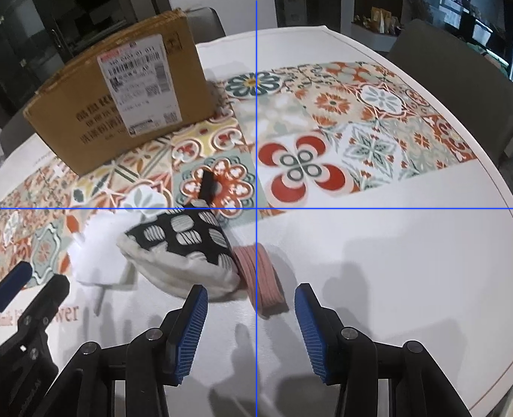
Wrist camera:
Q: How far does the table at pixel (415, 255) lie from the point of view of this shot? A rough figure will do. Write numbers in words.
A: seventeen centimetres
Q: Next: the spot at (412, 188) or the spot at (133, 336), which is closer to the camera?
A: the spot at (133, 336)
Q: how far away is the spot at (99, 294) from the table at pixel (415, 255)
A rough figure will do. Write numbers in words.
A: thirty-one centimetres
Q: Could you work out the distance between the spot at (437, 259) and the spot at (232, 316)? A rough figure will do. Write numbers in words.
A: nineteen centimetres
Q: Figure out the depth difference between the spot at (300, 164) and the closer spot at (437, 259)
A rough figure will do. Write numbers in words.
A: seven centimetres
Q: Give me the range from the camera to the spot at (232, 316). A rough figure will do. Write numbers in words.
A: sixteen centimetres
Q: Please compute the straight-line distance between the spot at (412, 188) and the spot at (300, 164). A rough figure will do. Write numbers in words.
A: thirteen centimetres
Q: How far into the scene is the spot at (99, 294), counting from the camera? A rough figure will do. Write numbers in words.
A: eighteen centimetres
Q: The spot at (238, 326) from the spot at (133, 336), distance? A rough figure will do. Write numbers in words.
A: ten centimetres
